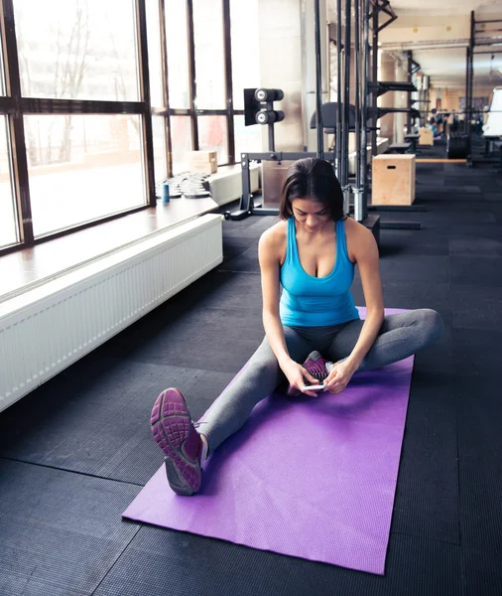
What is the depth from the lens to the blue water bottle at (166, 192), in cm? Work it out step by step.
Edges: (164, 182), (165, 203)
Real span parallel to the image plane ≈ 15.1 cm
Apparent span = √((165 - 164)² + (203 - 182)²) = 21 px
Focal length ≈ 630 px
Distance = focal length · real span / apparent span = 630 · 15.1 / 21 = 453.0 cm
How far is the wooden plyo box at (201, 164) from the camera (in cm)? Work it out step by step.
Edges: (188, 162), (217, 162)
Real span parallel to the image plane ≈ 30.7 cm
Apparent span = 217 - 188 = 29 px
Distance = focal length · real span / apparent span = 630 · 30.7 / 29 = 666.9 cm
